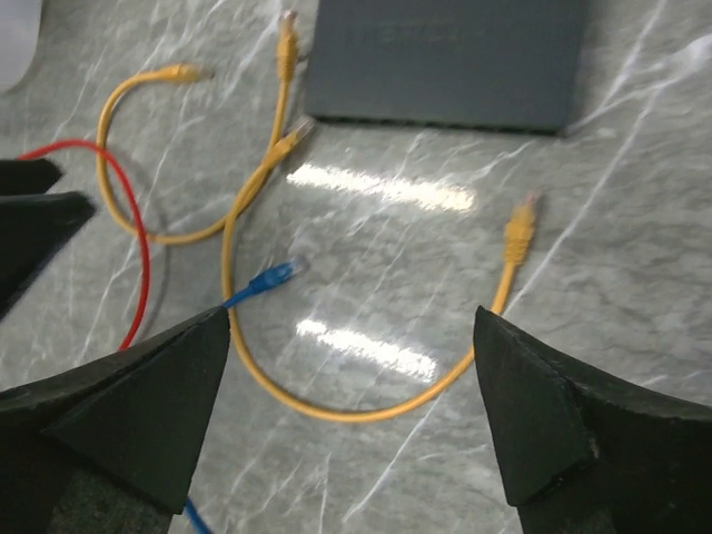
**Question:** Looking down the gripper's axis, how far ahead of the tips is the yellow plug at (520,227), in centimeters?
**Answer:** The yellow plug at (520,227) is 9.3 centimeters ahead.

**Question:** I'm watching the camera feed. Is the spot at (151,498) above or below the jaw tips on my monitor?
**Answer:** The spot at (151,498) appears below the jaw tips in the photo.

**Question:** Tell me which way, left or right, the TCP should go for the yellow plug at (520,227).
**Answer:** Right, no doubt.

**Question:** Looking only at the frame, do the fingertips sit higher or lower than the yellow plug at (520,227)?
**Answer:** In the frame, the fingertips appear lower than the yellow plug at (520,227).

